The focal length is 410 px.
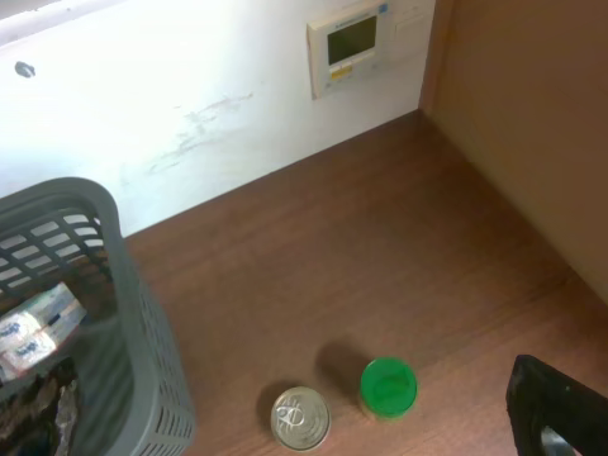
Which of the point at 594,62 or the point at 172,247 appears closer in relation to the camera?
the point at 594,62

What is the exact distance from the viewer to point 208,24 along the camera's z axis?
0.495 meters

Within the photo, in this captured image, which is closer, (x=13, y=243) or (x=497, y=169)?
(x=13, y=243)

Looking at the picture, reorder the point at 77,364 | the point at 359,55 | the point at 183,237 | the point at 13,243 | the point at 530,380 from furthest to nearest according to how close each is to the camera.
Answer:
1. the point at 183,237
2. the point at 359,55
3. the point at 77,364
4. the point at 13,243
5. the point at 530,380

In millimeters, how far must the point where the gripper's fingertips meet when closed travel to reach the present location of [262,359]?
520

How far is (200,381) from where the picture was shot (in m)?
0.578

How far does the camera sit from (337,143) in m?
0.788

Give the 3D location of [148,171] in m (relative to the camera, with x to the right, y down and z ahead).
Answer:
(-0.239, -0.087, 0.627)

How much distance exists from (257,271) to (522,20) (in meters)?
0.512

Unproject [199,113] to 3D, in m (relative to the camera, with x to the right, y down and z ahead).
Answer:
(-0.150, -0.165, 0.588)

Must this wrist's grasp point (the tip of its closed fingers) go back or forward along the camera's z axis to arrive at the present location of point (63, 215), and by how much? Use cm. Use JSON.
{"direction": "forward", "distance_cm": 34.4}

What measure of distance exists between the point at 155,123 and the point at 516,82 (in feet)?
1.688

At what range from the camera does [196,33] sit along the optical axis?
0.497 m

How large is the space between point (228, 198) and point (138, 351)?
443mm

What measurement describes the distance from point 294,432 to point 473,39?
618 millimetres

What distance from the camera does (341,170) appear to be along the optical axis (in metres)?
0.757

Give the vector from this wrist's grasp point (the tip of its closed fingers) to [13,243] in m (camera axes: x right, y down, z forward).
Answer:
(-0.318, -0.017, 0.348)

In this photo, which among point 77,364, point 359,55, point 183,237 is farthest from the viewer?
point 183,237

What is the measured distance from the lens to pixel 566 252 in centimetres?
62.6

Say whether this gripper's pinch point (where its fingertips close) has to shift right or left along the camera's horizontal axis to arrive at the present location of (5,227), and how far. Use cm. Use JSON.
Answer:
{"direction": "left", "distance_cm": 31.0}

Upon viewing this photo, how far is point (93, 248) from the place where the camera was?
1.613 feet

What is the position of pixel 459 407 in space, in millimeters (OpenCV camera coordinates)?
(203, 234, 538)

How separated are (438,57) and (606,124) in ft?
1.021

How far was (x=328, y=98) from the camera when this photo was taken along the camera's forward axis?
0.686m

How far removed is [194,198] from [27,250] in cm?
29.9

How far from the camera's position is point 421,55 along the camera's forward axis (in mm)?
712

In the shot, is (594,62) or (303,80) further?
(303,80)
